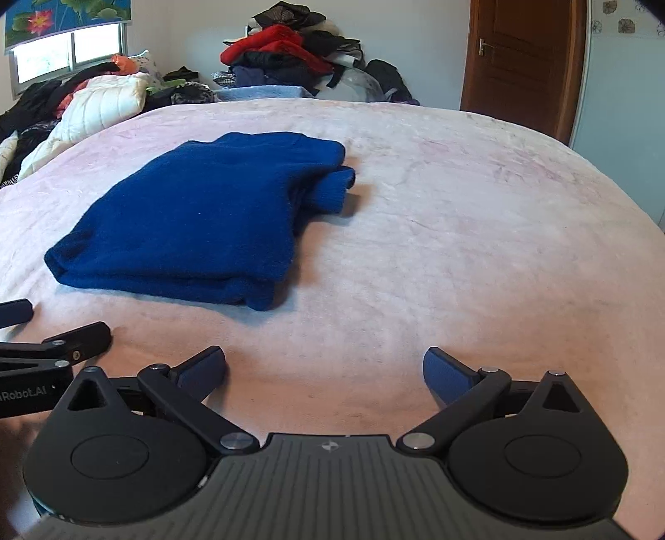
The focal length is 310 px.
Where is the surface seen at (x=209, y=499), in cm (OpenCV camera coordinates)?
(-2.0, 3.7, 3.9)

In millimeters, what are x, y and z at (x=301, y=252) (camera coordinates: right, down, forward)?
(-19, -17, 213)

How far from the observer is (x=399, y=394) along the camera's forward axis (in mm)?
135

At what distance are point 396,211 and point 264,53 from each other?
171.3 cm

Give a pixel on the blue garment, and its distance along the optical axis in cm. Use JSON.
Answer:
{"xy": [208, 212], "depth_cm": 19.9}

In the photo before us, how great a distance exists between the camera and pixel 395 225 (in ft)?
0.79

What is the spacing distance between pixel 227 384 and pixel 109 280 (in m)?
0.12

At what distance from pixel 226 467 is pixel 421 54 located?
252.2 centimetres

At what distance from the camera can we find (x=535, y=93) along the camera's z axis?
1.68 meters

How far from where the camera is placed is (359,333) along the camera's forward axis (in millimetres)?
163

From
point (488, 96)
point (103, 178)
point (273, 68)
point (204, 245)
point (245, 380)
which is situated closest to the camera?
point (245, 380)

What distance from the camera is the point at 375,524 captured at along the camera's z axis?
0.112 feet

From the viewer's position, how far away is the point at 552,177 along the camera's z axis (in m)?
0.37

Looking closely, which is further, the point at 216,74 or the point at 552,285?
the point at 216,74

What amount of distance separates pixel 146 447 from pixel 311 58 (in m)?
1.99

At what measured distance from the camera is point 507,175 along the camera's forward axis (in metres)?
0.35

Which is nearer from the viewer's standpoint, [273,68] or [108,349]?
[108,349]

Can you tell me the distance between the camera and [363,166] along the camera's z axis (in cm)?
33.6
